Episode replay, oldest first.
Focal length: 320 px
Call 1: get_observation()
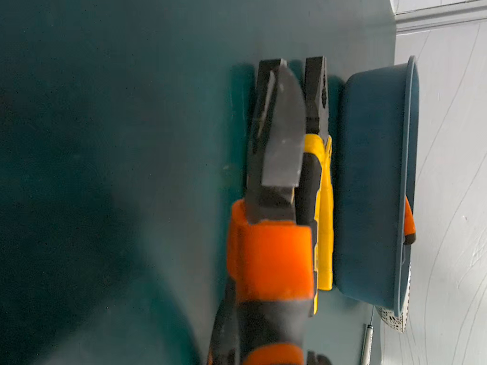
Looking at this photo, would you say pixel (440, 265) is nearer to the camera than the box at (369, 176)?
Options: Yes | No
No
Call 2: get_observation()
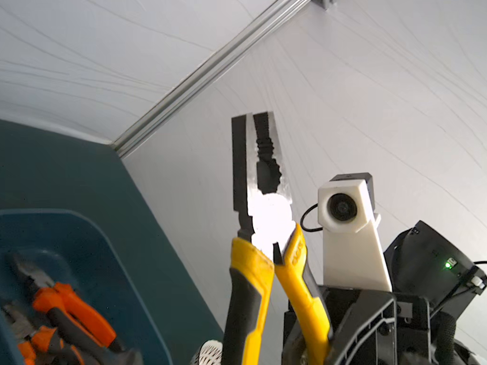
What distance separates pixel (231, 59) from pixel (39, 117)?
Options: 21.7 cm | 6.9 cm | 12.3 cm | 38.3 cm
38.3 cm
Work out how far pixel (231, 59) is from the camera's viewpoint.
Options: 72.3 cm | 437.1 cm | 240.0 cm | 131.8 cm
72.3 cm
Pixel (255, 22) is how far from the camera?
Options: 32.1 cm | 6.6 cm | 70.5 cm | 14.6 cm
70.5 cm
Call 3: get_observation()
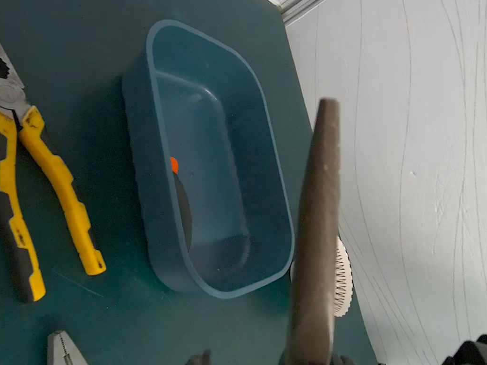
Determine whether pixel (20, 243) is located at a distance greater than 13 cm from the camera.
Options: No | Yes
Yes
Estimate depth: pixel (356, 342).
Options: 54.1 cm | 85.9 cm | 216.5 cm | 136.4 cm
54.1 cm
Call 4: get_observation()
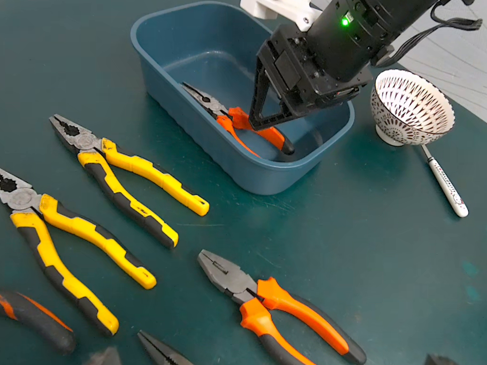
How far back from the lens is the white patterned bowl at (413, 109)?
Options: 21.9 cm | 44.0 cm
44.0 cm
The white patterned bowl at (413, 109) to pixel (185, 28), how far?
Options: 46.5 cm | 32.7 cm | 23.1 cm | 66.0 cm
32.7 cm
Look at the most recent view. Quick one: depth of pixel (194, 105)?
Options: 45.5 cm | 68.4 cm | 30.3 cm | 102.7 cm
30.3 cm
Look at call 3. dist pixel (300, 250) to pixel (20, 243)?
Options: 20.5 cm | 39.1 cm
20.5 cm
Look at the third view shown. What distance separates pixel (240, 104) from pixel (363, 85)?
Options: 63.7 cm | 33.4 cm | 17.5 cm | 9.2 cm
33.4 cm
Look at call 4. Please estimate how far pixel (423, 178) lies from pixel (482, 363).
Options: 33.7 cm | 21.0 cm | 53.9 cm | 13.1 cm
21.0 cm
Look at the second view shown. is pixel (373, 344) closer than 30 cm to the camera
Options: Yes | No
Yes
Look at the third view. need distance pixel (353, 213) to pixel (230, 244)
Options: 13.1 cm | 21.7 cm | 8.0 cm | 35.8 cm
35.8 cm
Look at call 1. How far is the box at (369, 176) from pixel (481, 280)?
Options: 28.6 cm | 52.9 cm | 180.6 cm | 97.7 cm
52.9 cm
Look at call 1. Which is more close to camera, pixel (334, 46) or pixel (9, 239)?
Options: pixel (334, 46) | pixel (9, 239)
pixel (9, 239)
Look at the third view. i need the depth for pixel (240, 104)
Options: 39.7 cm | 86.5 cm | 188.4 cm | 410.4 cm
39.7 cm
